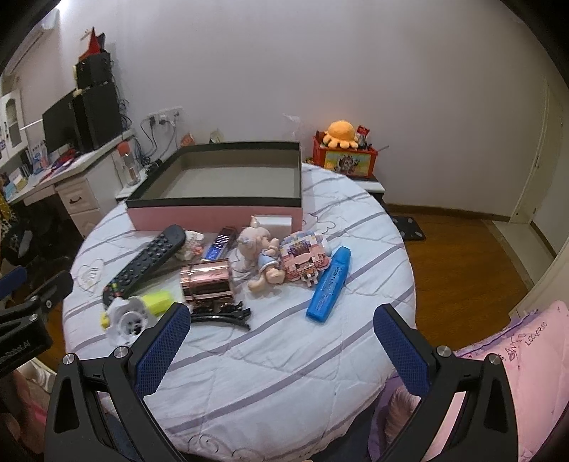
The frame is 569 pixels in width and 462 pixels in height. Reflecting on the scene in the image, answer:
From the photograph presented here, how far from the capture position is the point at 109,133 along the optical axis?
2.782 feet

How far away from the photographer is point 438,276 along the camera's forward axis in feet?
3.61

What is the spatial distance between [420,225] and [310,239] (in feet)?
5.28

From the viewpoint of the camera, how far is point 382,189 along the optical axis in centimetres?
103.5

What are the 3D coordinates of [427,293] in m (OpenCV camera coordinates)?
(0.835, 0.283, 1.018)

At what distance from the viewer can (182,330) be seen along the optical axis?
0.318 ft

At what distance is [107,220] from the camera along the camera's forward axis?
34.1 centimetres

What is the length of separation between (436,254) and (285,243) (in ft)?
4.75

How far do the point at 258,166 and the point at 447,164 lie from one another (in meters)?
1.61

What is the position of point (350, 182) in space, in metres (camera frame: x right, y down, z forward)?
(0.142, -0.124, 0.417)

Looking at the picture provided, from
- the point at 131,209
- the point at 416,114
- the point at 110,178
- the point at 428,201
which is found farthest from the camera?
the point at 428,201

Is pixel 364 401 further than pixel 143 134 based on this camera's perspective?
No

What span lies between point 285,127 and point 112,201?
1.06 meters

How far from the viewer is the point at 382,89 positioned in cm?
94.3

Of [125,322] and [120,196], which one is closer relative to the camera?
[125,322]

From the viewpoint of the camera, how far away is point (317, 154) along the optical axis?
109.2cm

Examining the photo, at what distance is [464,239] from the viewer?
1.35 m

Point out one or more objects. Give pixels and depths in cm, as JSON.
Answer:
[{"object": "red toy box", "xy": [345, 160], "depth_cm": 105.0}, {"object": "orange plush octopus", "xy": [342, 133], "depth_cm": 99.1}]
